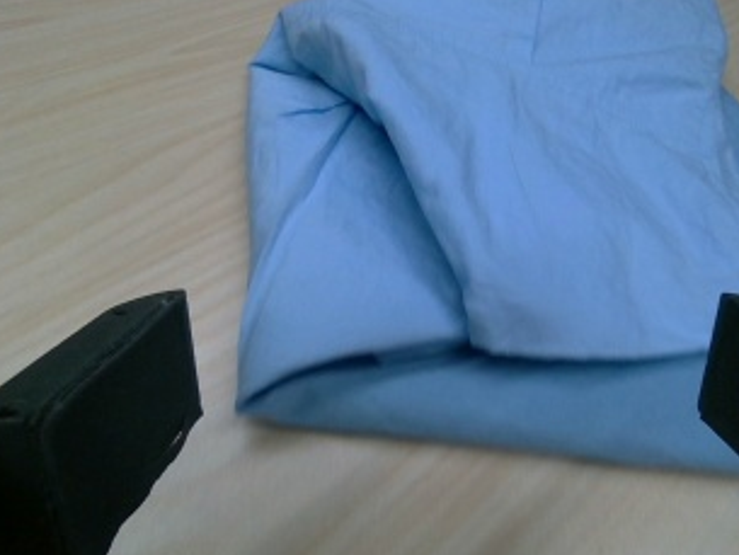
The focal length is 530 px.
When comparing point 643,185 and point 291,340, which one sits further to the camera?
point 643,185

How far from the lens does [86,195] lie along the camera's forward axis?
0.18 meters

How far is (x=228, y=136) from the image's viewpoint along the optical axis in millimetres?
203

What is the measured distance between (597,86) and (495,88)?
53 millimetres

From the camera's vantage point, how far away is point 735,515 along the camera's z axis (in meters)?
0.12

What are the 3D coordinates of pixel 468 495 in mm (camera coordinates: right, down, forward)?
(24, 53, 124)

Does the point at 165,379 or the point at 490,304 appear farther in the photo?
the point at 490,304

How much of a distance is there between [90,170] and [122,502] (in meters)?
0.15

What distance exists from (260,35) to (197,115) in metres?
0.07

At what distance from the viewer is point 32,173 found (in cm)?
18.4

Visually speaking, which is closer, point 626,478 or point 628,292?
point 626,478

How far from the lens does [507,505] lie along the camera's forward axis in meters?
0.12

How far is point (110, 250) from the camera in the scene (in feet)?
0.54

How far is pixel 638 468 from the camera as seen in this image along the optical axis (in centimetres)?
13.1

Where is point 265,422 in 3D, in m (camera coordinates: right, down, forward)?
(-0.026, 0.037, 0.134)

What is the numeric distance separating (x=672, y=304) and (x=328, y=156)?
128 mm

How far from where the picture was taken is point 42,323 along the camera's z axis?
149mm
